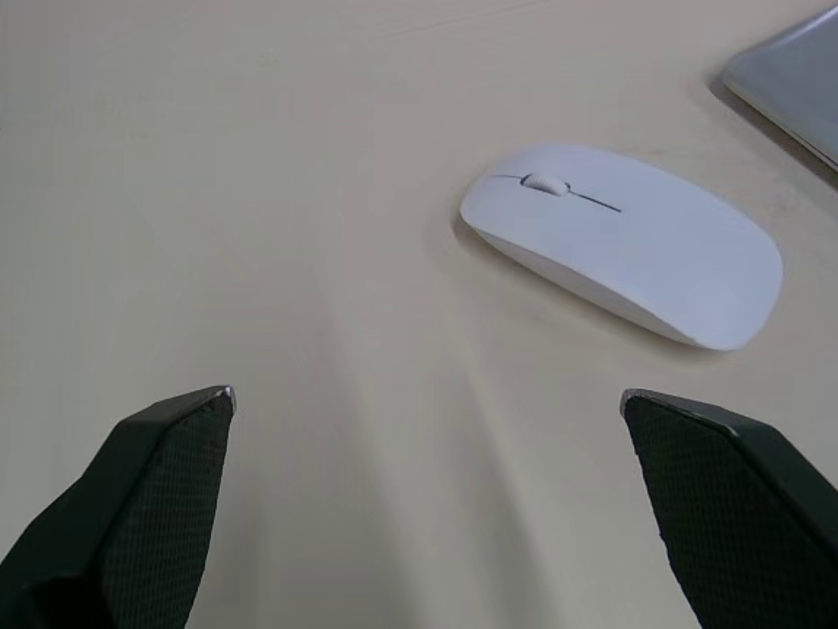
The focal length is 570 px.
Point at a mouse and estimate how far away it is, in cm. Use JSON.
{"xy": [620, 242], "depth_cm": 19.7}
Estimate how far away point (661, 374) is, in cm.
19.1
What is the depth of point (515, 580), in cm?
15.9
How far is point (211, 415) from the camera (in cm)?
9.2
